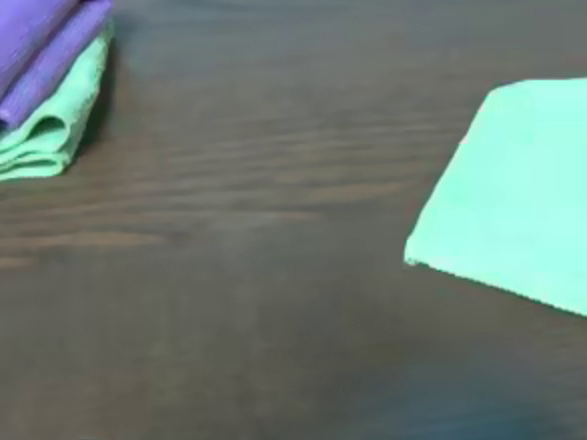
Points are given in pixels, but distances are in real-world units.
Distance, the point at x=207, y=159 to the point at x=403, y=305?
14.6 centimetres or so.
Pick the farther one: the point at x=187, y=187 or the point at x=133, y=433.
The point at x=187, y=187 lies farther out.
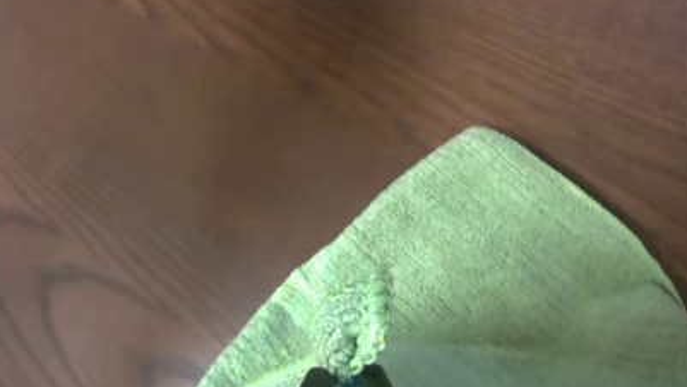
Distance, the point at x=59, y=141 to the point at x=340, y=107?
23.6 centimetres or so.
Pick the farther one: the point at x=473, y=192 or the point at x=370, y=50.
The point at x=370, y=50 lies farther out.
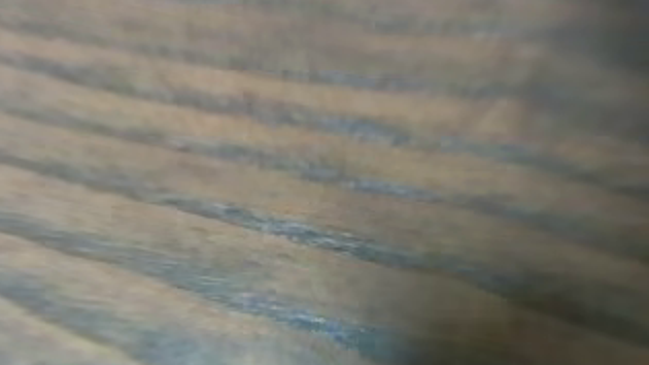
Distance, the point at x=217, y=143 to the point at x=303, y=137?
1.7 centimetres or so.
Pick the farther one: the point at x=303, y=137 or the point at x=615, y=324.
The point at x=303, y=137 lies farther out.
